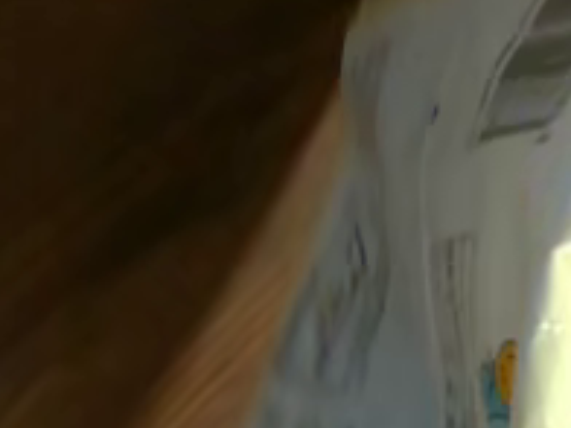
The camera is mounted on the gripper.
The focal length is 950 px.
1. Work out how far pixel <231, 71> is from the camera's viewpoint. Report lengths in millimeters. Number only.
216
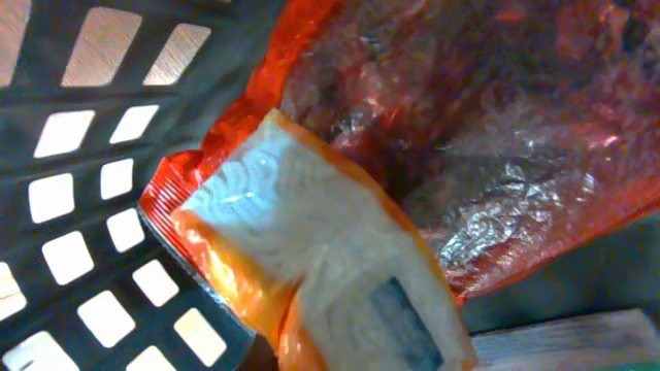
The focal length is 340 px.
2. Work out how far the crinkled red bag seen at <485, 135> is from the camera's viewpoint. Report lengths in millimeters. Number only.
80
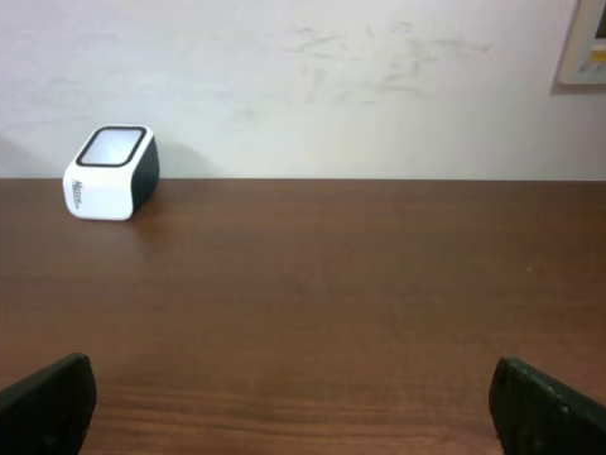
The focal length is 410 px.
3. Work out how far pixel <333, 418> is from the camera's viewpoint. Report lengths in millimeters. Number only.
274
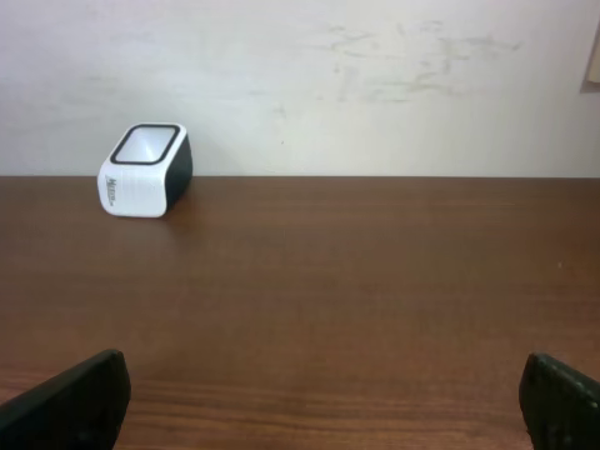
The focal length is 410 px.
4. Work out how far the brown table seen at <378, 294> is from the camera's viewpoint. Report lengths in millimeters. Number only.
380
